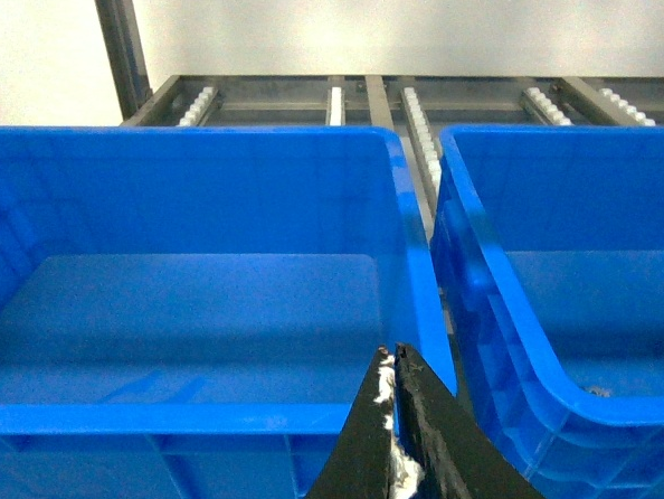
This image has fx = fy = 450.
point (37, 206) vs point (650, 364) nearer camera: point (650, 364)
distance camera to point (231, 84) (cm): 102.7
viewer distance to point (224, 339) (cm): 44.4
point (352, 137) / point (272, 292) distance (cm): 18.2
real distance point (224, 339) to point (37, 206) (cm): 25.3
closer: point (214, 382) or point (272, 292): point (214, 382)
